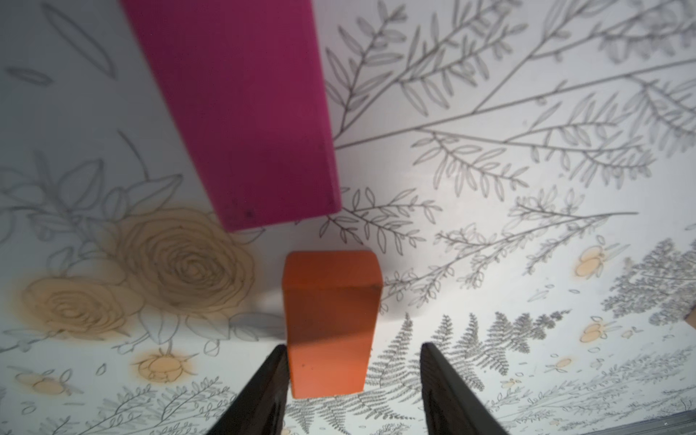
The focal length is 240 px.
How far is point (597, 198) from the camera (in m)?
0.084
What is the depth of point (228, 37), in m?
0.041
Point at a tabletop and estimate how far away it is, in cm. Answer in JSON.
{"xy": [527, 264], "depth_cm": 9.7}
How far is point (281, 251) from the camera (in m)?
0.080
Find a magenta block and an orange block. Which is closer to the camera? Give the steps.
Magenta block: at (241, 112), depth ≈ 4.7 cm
Orange block: at (332, 323), depth ≈ 8.1 cm
Depths: 4.7 < 8.1
Closer: magenta block
